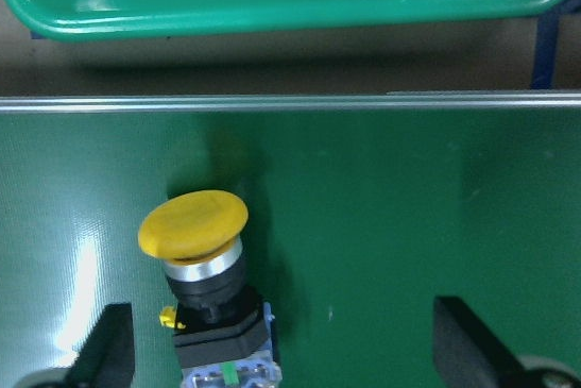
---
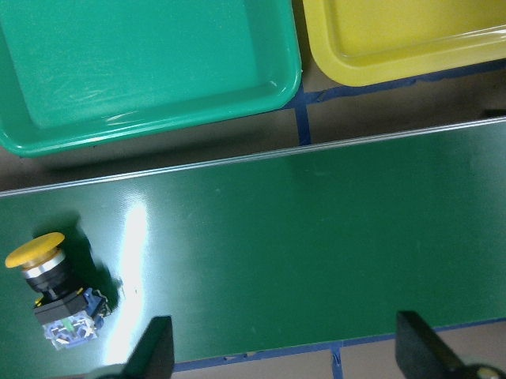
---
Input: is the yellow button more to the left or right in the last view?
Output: left
